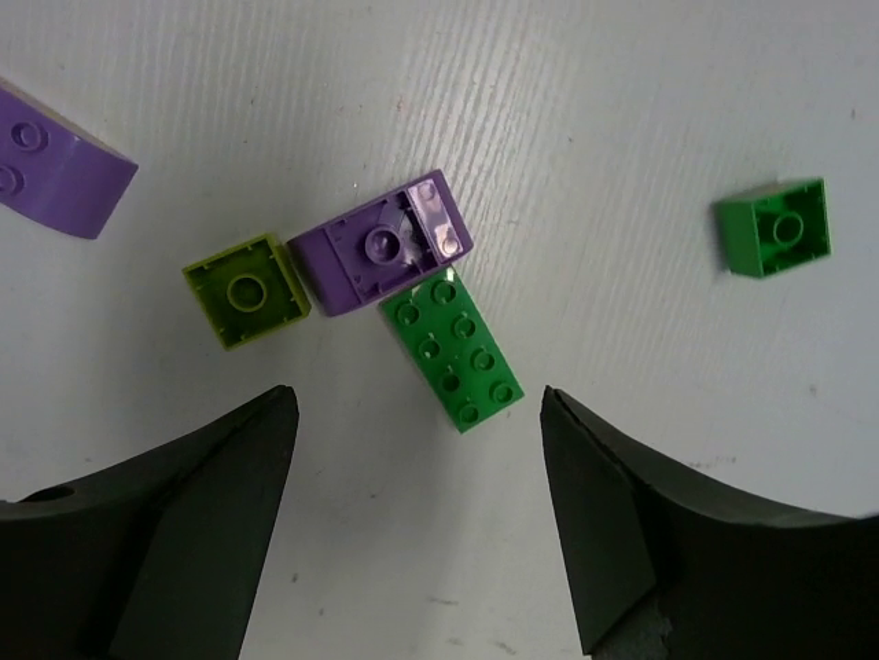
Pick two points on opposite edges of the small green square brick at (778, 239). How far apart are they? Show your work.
Real size ~ 3.3 cm
Edge pixels: (766, 190), (786, 270)
Apparent size = sqrt((786 - 766)**2 + (270 - 190)**2) = 82 px
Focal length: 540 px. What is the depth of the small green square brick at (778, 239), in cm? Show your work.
Depth = focal length * real size / apparent size = 540 * 3.3 / 82 = 21.7 cm
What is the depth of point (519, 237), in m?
0.217
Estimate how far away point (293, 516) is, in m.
0.232
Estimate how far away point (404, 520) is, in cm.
24.0
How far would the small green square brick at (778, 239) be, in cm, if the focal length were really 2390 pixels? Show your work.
Depth = focal length * real size / apparent size = 2390 * 3.3 / 82 = 96.2 cm
